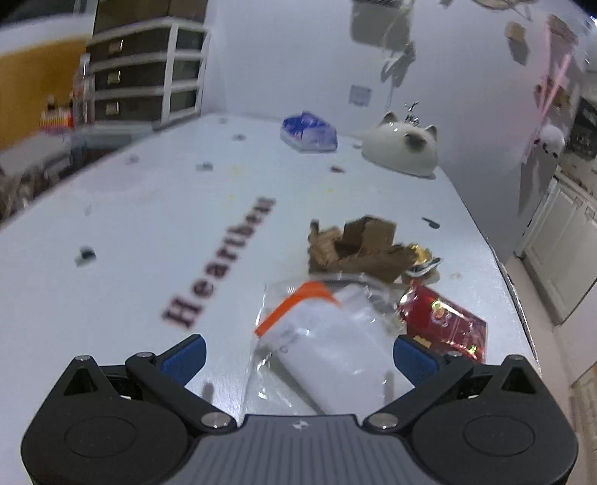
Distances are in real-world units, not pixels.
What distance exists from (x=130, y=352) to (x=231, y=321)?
82 mm

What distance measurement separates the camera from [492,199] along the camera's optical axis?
0.734 m

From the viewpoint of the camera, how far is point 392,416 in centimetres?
5.7

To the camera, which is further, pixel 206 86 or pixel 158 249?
pixel 206 86

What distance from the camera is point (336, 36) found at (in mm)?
618

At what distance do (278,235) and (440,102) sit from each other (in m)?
0.654

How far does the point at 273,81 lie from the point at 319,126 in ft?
0.985

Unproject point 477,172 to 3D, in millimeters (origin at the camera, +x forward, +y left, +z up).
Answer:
(710, -532, 223)

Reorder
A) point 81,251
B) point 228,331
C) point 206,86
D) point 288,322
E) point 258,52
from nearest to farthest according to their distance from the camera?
point 288,322 → point 228,331 → point 81,251 → point 258,52 → point 206,86

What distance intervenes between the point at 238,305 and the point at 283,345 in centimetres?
6.7

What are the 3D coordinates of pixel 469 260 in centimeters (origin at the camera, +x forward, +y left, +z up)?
(34.4, -23.9, -2.0)

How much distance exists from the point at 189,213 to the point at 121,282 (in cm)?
12.8

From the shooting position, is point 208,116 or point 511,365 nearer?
point 511,365

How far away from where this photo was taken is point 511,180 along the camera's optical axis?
68.3cm

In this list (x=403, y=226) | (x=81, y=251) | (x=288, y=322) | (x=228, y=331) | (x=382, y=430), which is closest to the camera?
(x=382, y=430)

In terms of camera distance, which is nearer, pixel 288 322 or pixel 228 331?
pixel 288 322

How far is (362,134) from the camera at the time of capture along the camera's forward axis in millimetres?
755

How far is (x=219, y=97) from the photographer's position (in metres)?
0.781

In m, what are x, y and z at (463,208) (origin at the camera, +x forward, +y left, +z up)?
(0.501, -0.330, 0.076)

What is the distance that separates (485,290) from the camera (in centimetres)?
29.4

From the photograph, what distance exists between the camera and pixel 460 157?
70.7 centimetres

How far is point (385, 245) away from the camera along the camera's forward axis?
23.6 centimetres

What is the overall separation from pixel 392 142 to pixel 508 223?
0.549m
